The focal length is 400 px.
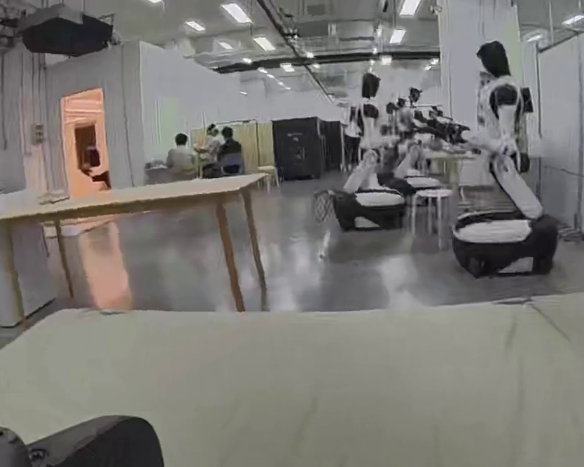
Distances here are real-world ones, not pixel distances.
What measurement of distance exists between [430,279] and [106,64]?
6920mm

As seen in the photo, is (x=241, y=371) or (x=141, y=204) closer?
(x=241, y=371)

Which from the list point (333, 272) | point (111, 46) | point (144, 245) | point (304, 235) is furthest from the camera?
point (111, 46)

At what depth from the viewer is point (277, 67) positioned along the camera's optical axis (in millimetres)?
7716

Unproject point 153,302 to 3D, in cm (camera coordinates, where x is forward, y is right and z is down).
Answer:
(279.0, -102.2, 48.4)

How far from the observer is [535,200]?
7.351 feet

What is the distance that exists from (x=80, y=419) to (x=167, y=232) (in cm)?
462.0

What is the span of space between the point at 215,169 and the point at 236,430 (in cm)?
630.9

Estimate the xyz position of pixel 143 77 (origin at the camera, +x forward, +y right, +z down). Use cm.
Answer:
(658.1, -275.5, -271.8)

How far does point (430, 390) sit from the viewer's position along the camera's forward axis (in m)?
0.700

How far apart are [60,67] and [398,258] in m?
7.484

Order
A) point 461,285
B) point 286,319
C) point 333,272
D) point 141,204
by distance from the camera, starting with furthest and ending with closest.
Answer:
point 333,272, point 461,285, point 141,204, point 286,319

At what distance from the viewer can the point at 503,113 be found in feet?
6.786

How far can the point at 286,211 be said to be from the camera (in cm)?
548.3

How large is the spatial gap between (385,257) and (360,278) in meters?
0.487

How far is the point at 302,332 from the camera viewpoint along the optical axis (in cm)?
102.7

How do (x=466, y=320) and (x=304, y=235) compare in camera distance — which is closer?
(x=466, y=320)

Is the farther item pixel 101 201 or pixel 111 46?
pixel 111 46

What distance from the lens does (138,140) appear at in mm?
6749

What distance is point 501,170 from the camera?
227.9 centimetres

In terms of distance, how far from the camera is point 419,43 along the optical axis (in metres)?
7.341

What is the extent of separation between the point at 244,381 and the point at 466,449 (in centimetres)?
48.1

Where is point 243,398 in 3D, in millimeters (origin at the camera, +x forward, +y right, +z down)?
(766, -110, 331)
